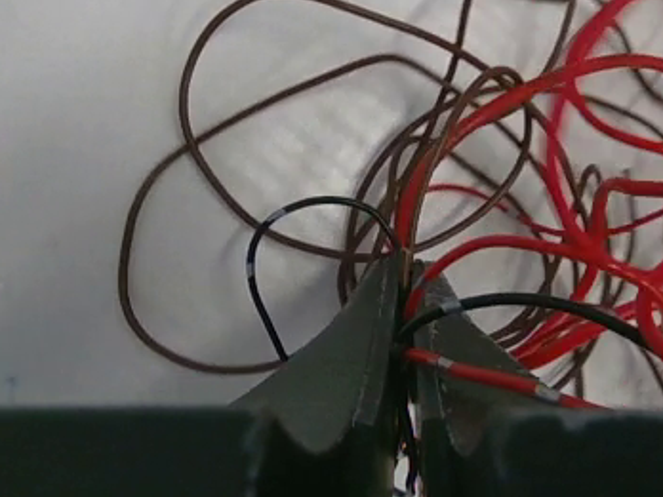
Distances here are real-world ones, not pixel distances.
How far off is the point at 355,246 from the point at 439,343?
7.0cm

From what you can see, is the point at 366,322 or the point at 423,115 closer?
the point at 366,322

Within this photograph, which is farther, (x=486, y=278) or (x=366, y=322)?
(x=486, y=278)

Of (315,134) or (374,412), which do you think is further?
(315,134)

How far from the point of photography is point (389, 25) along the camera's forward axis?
0.170m

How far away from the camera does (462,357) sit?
94 millimetres

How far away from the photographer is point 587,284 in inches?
6.90

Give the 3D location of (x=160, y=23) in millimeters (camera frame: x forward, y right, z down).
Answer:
(163, -37, -49)

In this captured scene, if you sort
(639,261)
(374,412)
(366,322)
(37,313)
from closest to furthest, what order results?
(374,412) → (366,322) → (37,313) → (639,261)

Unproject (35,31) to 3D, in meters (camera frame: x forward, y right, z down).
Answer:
(0.159, -0.061, -0.045)

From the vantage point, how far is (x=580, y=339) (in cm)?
16.8

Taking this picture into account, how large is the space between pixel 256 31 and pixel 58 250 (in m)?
0.062

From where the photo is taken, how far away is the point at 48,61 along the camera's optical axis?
0.523 feet

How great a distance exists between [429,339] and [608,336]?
3.77 inches

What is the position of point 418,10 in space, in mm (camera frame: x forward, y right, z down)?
(173, 21, -57)

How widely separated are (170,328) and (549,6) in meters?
0.118

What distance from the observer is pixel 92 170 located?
0.526 feet

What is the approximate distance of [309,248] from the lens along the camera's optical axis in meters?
0.165

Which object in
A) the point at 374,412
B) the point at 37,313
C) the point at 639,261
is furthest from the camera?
the point at 639,261

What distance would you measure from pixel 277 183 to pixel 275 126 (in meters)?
0.013

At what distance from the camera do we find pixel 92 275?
0.160 meters

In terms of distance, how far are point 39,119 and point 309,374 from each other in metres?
0.098

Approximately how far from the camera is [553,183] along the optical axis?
173 millimetres
